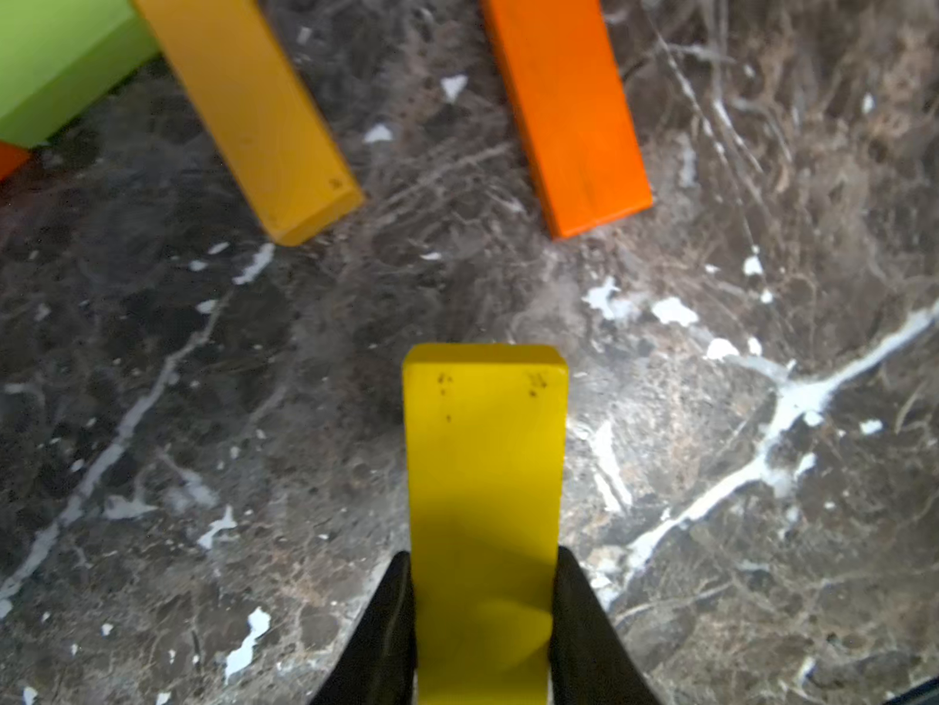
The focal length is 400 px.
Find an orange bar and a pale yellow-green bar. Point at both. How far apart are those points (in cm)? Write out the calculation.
Orange bar: at (551, 47), depth ≈ 11.2 cm
Pale yellow-green bar: at (485, 395), depth ≈ 7.1 cm
Gap across the image ≈ 8.9 cm
Depth gap = 11.2 - 7.1 = 4.1 cm
Straight-line distance = sqrt(gap across the image^2 + depth gap^2) = sqrt(8.9^2 + 4.1^2) = 9.8 cm
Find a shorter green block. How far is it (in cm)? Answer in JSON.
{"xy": [27, 60], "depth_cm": 11.5}
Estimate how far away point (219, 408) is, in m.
0.141
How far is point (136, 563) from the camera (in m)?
0.149
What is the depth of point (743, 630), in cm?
14.3
